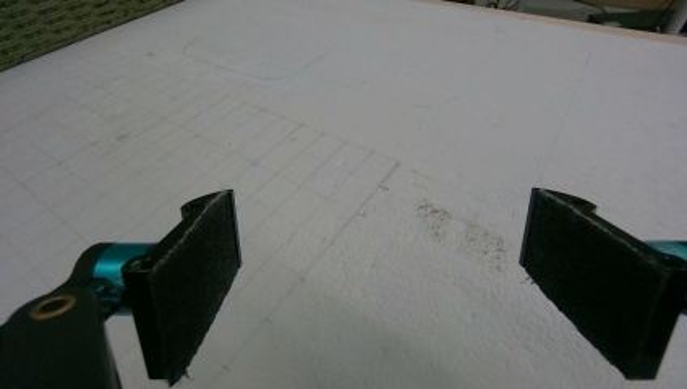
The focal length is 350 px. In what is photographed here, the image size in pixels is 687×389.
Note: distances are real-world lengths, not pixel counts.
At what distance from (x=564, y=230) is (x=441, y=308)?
7.9 centimetres

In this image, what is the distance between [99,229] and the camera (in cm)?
19.4

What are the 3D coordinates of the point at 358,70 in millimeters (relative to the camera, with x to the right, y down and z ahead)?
(13, -106, 301)

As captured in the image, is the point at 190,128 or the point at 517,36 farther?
the point at 517,36

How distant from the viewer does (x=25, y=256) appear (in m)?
0.184

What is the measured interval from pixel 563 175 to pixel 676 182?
5.8 centimetres

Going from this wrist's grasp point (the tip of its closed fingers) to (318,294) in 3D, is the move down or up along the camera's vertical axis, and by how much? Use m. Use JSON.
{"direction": "down", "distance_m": 0.039}

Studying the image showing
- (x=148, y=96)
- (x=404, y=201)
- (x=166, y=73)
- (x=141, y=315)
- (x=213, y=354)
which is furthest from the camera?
(x=166, y=73)

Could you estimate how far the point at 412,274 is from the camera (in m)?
0.163

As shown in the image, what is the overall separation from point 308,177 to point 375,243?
2.46 inches

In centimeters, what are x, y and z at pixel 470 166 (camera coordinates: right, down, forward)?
(7.7, -1.7, 21.1)

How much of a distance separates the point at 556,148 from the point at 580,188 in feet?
0.116

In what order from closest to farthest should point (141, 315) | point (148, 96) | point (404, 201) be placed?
point (141, 315), point (404, 201), point (148, 96)

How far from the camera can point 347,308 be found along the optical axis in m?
0.153

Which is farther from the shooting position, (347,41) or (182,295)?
(347,41)

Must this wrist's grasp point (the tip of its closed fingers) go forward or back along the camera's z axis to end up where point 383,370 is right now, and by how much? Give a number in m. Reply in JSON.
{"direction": "forward", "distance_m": 0.023}

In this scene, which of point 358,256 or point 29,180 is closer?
point 358,256

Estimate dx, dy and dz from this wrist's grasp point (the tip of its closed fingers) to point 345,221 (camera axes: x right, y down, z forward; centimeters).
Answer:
(-0.7, 0.8, 7.5)

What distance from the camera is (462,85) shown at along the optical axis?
275 millimetres

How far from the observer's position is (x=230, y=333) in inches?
5.86

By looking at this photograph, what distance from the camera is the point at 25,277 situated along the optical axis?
0.573 feet

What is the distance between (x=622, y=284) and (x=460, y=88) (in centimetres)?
23.0

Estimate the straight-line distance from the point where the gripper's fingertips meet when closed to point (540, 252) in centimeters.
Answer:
4.8

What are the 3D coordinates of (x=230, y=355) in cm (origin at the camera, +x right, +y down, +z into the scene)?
(-4.6, 6.6, 14.2)

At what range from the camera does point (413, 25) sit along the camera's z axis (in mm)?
361

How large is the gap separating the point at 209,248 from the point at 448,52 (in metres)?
0.296

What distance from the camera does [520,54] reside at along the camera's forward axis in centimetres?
30.5
